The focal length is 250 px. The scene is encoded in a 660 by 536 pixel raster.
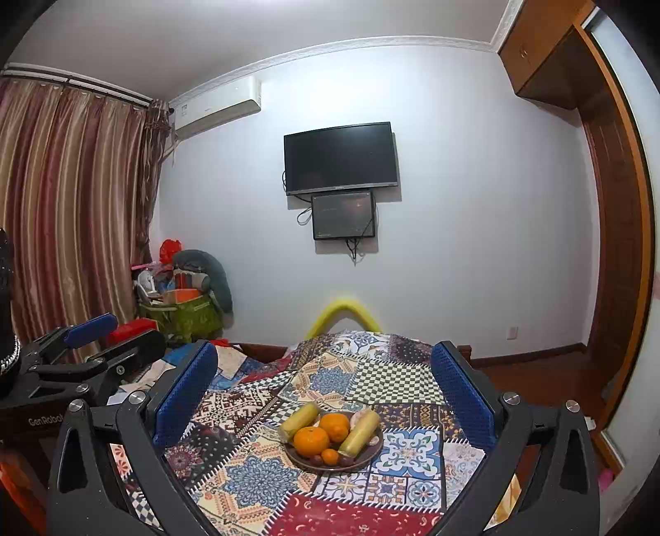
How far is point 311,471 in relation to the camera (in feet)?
1.151

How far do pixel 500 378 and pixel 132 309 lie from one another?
277.2 centimetres

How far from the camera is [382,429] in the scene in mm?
459

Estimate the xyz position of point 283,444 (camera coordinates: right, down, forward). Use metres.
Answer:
(-0.076, 0.333, 0.412)

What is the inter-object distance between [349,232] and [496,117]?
1397 mm

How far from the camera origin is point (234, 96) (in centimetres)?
153.7

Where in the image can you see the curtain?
(74,206)

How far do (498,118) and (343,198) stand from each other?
1.306 metres

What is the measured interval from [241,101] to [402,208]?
4.686 ft

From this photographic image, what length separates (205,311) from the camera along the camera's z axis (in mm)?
1751

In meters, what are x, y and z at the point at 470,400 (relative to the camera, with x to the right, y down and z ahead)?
(0.058, 0.050, 0.079)

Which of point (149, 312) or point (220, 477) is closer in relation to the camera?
point (220, 477)

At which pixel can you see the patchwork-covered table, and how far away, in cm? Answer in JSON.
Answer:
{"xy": [256, 478], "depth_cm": 32.4}

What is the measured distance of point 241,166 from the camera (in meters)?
1.753

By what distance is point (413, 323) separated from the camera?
161.9 centimetres

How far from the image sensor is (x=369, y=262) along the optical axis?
1.631 meters

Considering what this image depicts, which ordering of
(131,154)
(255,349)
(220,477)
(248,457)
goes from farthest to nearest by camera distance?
(131,154), (255,349), (248,457), (220,477)

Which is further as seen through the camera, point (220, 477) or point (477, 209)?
point (477, 209)

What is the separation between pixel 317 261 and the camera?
5.622 ft
